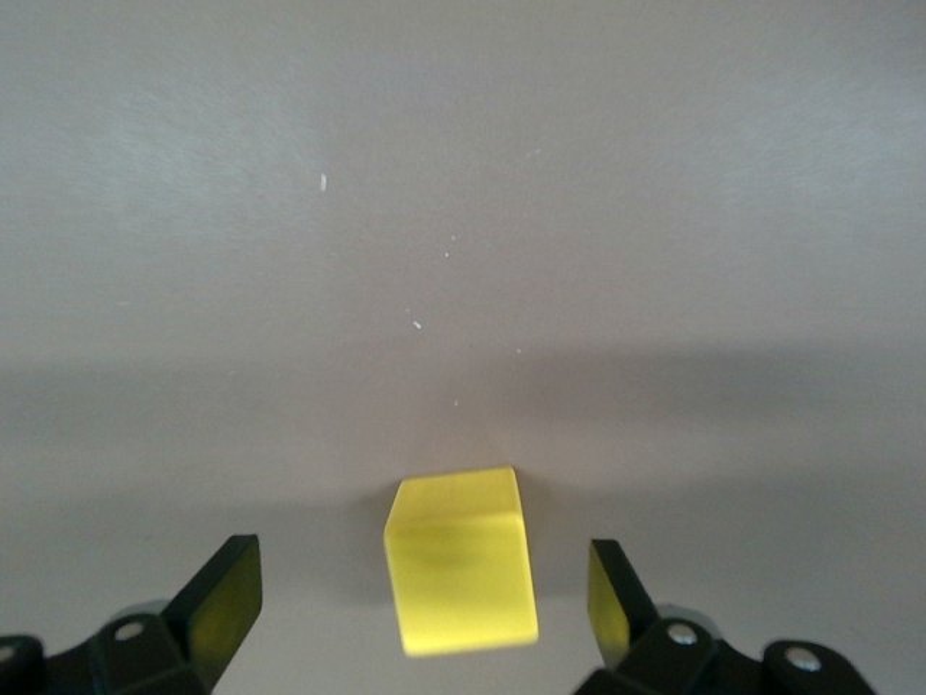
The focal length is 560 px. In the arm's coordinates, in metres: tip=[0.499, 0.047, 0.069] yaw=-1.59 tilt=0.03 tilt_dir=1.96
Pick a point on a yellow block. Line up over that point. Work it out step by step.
Yellow block: pixel (455, 536)
Going straight down, the gripper lands at: (439, 497)
Error right in the picture ≈ 0.006 m
Error up in the picture ≈ -0.007 m
Picture right, in the arm's axes = (cos(yaw), sin(yaw)) = (cos(-1.59), sin(-1.59)) = (-0.019, -1.000)
Picture up, in the arm's axes = (-sin(yaw), cos(yaw)) = (1.000, -0.019)
Move = error right × picture right + error up × picture up = 0.006 × (-0.019, -1.000) + (-0.007) × (1.000, -0.019) = (-0.007, -0.006) m
Goal = tip + move = (0.499, 0.047) + (-0.007, -0.006) = (0.492, 0.041) m
Length of the move = √((-0.007)² + (-0.006)²) = 0.009 m
Lined up before moving (within 0.02 m)? 0.009 < 0.02, so yes
